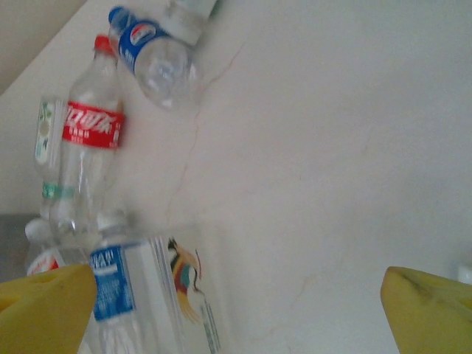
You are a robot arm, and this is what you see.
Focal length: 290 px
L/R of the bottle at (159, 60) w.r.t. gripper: left
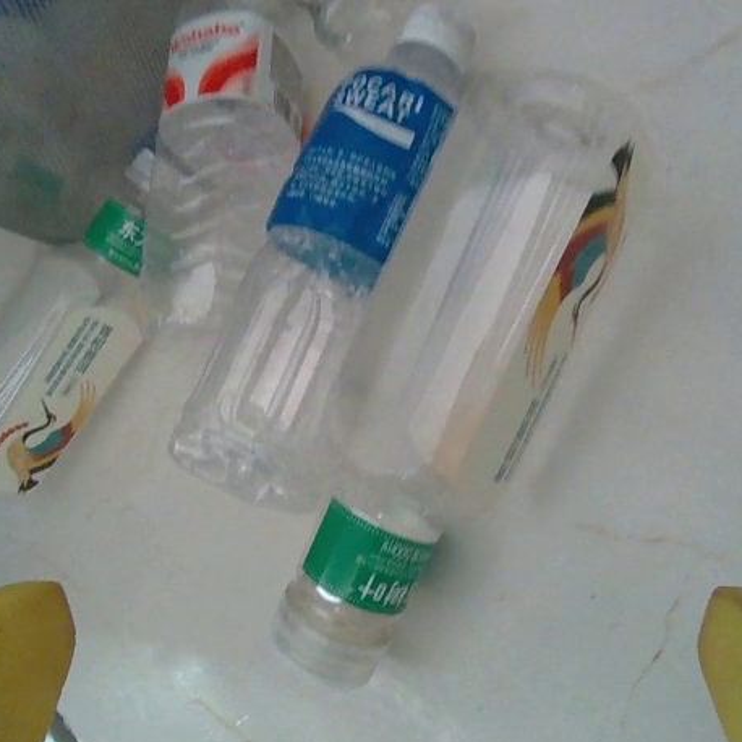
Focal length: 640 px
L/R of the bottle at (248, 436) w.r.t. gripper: left
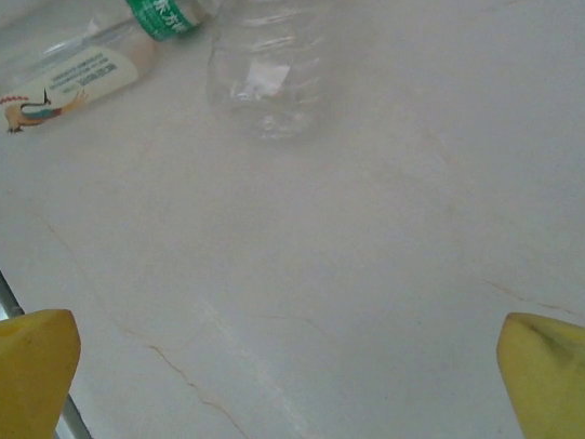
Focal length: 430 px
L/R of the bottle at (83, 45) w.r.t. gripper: left
